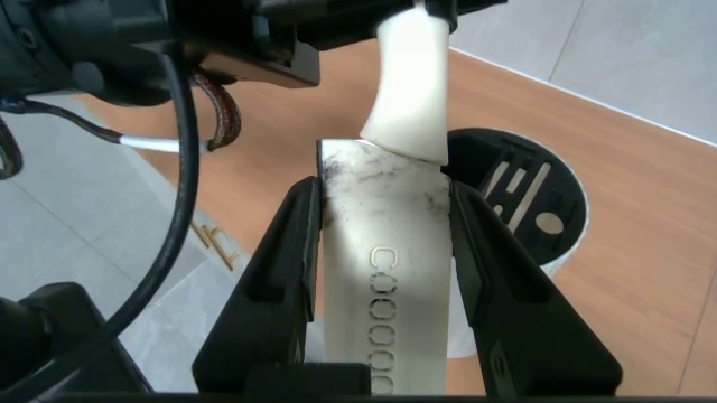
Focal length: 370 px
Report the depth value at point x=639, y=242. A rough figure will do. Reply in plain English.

The camera depth at point x=639, y=242 is 50 centimeters.

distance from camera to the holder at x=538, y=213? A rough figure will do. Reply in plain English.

The depth of the holder at x=538, y=213 is 29 centimeters.

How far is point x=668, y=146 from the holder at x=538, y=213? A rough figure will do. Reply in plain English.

As the crow flies, point x=668, y=146 to the holder at x=538, y=213 is 51 centimeters.

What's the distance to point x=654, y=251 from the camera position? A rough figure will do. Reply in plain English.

Looking through the camera, point x=654, y=251 is about 49 centimeters away.

